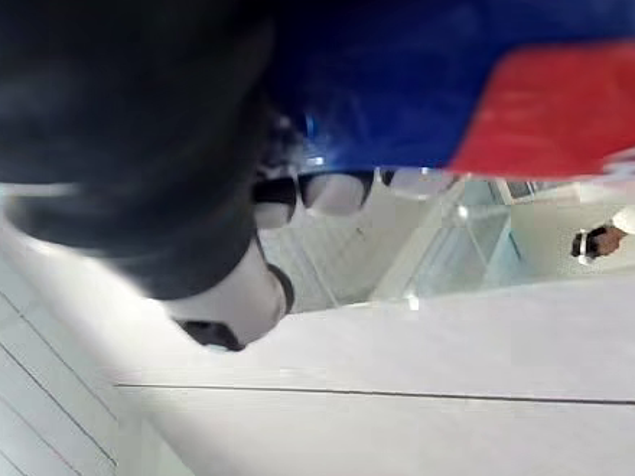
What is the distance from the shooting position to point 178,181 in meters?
0.067

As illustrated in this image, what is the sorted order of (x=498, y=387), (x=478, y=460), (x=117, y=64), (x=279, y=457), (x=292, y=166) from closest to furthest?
(x=117, y=64) < (x=292, y=166) < (x=498, y=387) < (x=478, y=460) < (x=279, y=457)

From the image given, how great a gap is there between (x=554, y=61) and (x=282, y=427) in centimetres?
119.4

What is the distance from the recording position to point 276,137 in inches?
3.32

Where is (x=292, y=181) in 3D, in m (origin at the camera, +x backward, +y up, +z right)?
(-0.121, 0.016, -0.007)

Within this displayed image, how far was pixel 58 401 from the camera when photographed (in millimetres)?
2190

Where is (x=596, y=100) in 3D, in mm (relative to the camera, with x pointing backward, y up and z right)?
(-64, 20, 41)

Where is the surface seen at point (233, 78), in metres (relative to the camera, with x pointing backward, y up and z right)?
(-0.058, 0.022, -0.011)

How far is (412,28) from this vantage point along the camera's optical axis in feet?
0.210

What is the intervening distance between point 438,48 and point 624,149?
33 mm

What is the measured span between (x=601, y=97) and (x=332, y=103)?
0.041 metres

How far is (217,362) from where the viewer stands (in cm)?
112.8

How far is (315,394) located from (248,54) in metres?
0.975

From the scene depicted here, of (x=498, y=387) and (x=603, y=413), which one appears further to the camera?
(x=498, y=387)

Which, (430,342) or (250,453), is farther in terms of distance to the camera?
(250,453)

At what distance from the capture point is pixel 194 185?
0.227 ft

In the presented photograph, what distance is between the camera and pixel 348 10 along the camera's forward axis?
0.065m

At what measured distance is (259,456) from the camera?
132.7 centimetres

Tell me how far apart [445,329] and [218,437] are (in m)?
0.992

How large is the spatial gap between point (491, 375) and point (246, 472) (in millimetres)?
1077

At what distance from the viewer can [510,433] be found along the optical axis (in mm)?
725

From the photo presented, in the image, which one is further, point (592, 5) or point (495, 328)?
point (495, 328)

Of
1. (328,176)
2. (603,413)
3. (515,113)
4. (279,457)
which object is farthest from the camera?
(279,457)
